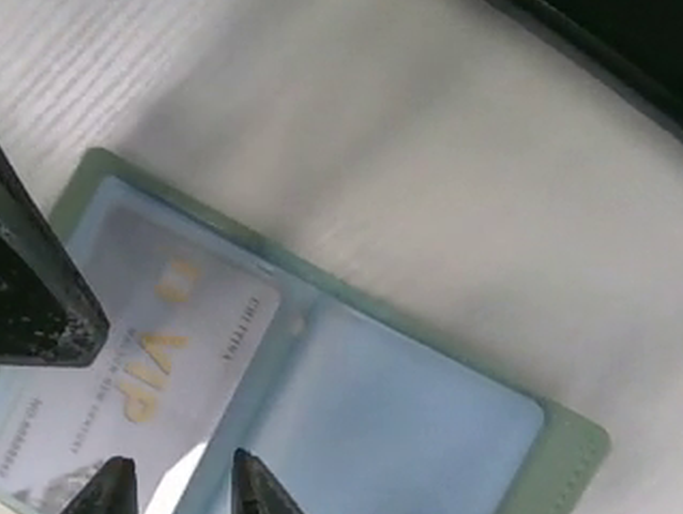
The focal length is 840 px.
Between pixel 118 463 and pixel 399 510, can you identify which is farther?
pixel 399 510

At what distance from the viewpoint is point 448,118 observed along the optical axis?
230 mm

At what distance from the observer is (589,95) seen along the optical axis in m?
0.227

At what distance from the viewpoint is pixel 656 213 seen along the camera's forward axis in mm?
223

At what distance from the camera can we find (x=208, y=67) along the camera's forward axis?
237 millimetres

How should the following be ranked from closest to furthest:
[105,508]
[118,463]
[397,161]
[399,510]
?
[105,508] → [118,463] → [399,510] → [397,161]

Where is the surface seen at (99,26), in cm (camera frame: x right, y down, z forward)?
(-6.9, -6.6, 24.1)

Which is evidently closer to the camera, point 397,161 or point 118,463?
point 118,463

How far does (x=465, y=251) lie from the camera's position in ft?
0.742

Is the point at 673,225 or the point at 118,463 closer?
the point at 118,463

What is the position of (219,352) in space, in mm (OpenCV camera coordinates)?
(-32, 25, 221)

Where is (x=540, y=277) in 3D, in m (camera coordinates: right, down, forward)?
(0.050, 0.006, 0.224)

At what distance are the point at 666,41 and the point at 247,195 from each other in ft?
0.343

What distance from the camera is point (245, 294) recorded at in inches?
8.75

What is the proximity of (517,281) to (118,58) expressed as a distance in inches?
4.94

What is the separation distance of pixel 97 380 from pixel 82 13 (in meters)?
0.105

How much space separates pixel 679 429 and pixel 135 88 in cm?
16.9

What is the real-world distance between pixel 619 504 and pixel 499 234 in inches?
2.92

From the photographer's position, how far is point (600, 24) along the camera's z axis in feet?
0.641

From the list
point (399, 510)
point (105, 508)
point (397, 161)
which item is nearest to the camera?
point (105, 508)

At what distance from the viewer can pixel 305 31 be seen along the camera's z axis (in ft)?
0.772

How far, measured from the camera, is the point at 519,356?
0.222 metres

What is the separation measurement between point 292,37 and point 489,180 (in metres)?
0.065
